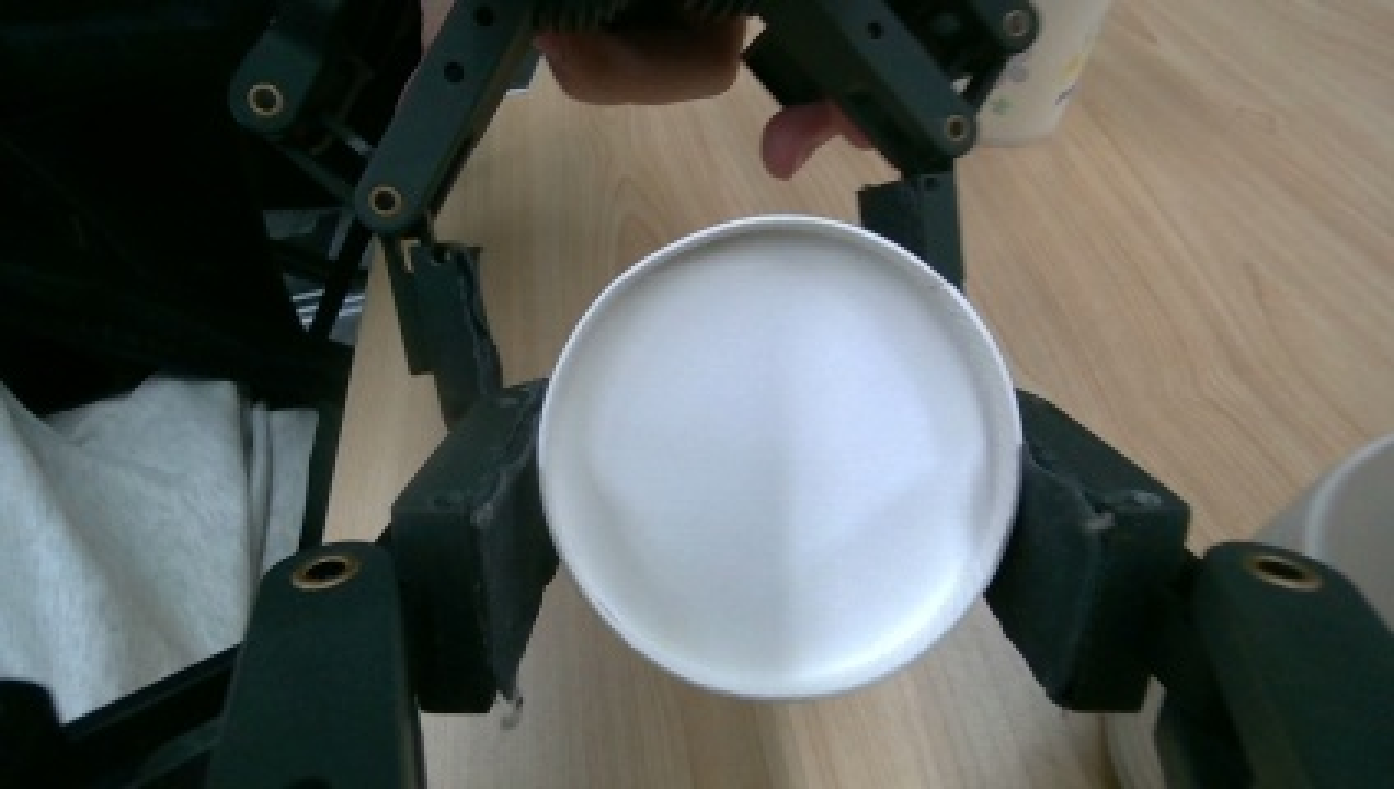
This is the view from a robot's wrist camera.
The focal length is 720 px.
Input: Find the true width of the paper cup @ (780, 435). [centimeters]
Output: 5.1 centimeters.
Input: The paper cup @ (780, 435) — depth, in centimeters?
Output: 7.8 centimeters.
